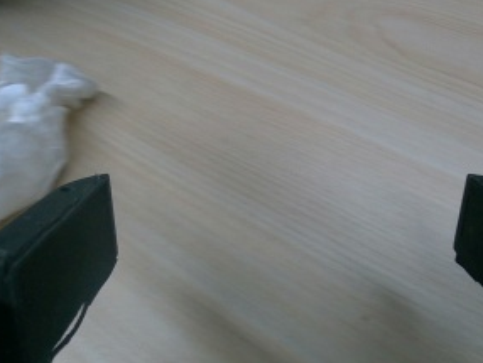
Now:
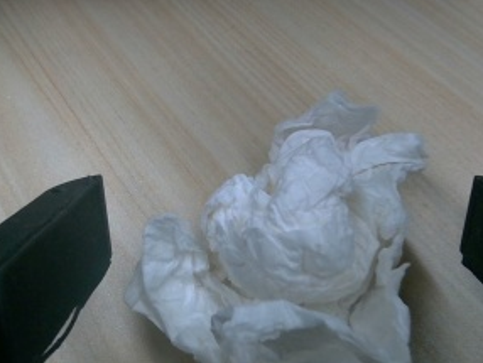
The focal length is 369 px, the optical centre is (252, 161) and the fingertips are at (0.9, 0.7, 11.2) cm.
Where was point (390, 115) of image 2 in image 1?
[94, 69]
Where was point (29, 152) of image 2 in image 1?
out of view
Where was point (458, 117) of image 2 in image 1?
[144, 58]
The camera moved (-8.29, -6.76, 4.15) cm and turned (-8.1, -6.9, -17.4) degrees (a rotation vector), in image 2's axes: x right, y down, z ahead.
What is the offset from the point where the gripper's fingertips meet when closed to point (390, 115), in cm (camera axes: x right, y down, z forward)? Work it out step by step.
Same point in image 1: (94, 69)
Lens distortion: small
Corrected for the turn = (94, 69) rotated by (8.1, 6.9, 17.4) degrees = (179, -21)
Shift in x = 179 − 390 = -211 px
Pixels from centre = 179 − 252 = -73 px
Depth = (focal length × move right − pixels from centre × move ahead) ÷ shift = (369 × (-8.29) − (-73) × 4.15) ÷ (-211) = (-3059.01 − (-302.95)) ÷ (-211) = -2756.06 ÷ (-211) = 13.1 cm
Right of the camera = (x − centre x) × depth ÷ focal length = (390 − 252) × 13.1 ÷ 369 = 4.9 cm
Down from the camera = (y − centre y) × depth ÷ focal length = (115 − 161) × 13.1 ÷ 369 = -1.6 cm
Offset = (right, down, depth) − fingertips = (4.9, -1.6, 13.1) − (0.9, 0.7, 11.2) = (4.0, -2.3, 1.9) cm
Is that point where the fingertips would close? no
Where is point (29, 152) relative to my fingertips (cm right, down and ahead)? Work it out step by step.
Same point in image 1: out of view, so can't triangulate
Depth ≈ 12.8 cm
Right of the camera = (x − centre x) × depth ÷ focal length = (29 − 252) × 12.8 ÷ 369 = -7.7 cm
Down from the camera = (y − centre y) × depth ÷ focal length = (152 − 161) × 12.8 ÷ 369 = -0.3 cm
Offset = (right, down, depth) − fingertips = (-7.7, -0.3, 12.8) − (0.9, 0.7, 11.2) = (-8.6, -1.0, 1.6) cm
Is that point where the fingertips would close? no
